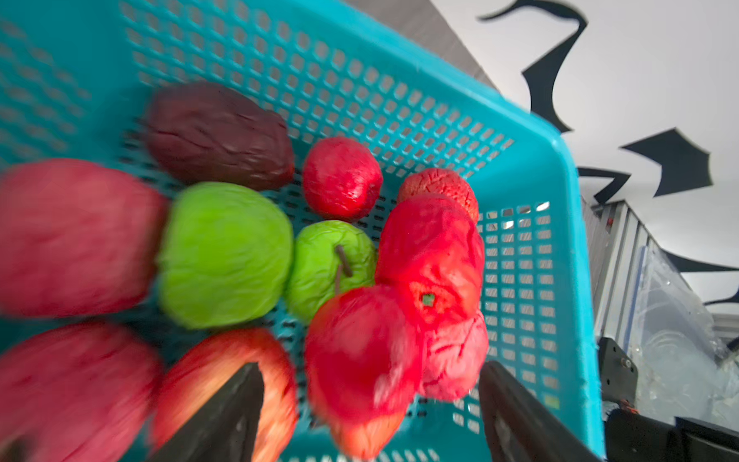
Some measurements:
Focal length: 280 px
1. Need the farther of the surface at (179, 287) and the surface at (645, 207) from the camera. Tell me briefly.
The surface at (645, 207) is farther.
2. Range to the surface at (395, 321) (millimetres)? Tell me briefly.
I'd say 125 mm.
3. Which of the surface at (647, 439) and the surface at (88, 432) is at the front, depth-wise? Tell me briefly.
The surface at (88, 432), I think.
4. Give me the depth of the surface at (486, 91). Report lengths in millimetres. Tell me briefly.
I'd say 173 mm.
